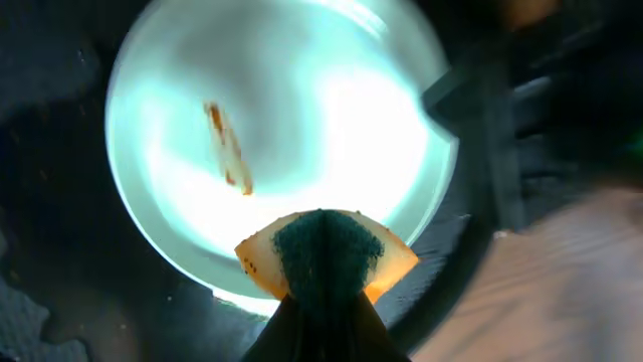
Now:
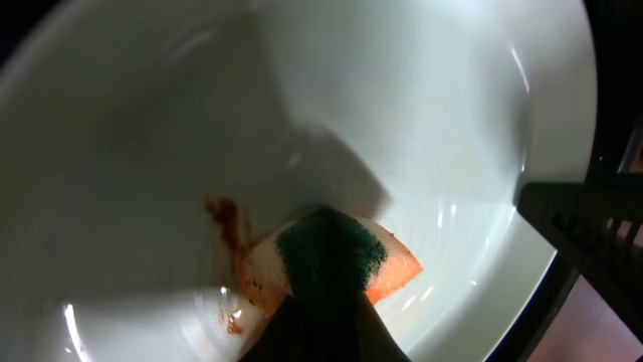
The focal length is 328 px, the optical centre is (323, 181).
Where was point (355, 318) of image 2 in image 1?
on the gripper
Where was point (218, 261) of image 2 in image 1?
[210, 145]
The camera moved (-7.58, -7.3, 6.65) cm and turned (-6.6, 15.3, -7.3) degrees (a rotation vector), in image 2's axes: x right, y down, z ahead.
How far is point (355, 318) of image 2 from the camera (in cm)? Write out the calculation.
Match in image 1: it moves with the camera, so can't triangulate
Depth ≈ 7.5 cm
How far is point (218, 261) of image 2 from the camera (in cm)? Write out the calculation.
Match in image 1: (210, 145)
Lens distortion: small
Corrected for the turn = (210, 145) rotated by (6.6, -15.3, 7.3) degrees = (104, 75)
Disparity in y = 75 - 261 = -186 px
Pixels from centre = 75 - 181 = -106 px
Depth = (focal length * move down - pixels from centre * move ahead) / disparity = (328 * (-7.3) - (-106) * 6.65) / (-186) = (-2394.4 - (-704.9)) / (-186) = -1689.5 / (-186) = 9.1 cm
